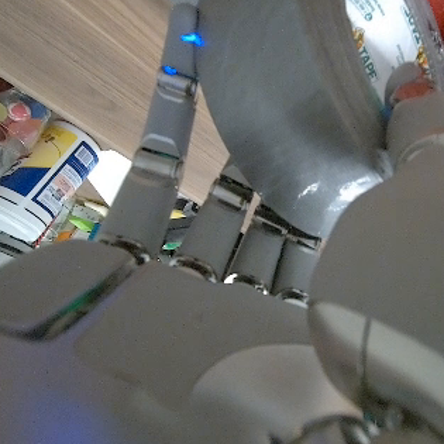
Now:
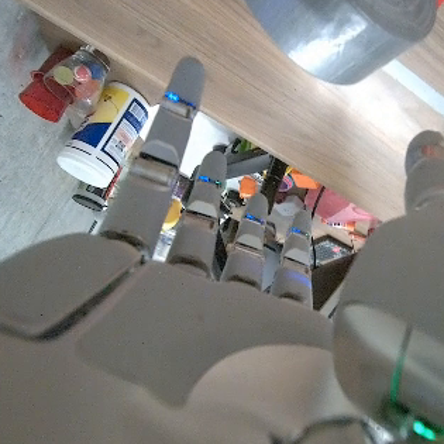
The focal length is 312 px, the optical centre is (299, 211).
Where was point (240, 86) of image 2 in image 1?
[208, 163]
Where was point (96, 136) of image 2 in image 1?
[28, 183]
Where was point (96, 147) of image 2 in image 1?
[26, 196]
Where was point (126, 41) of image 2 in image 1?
[71, 97]
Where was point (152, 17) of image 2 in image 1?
[107, 80]
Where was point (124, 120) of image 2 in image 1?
[67, 165]
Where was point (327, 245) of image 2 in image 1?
hidden
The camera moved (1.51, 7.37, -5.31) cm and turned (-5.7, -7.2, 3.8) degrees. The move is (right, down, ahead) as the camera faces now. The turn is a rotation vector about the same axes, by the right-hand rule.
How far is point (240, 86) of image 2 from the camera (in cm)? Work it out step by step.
In image 1: (208, 163)
Lens distortion: small, but non-square pixels can throw off triangulation
Depth by eye ≈ 42.0 cm
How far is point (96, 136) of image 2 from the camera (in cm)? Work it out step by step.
In image 1: (28, 183)
Lens distortion: small, but non-square pixels can throw off triangulation
Depth by eye ≈ 67.0 cm
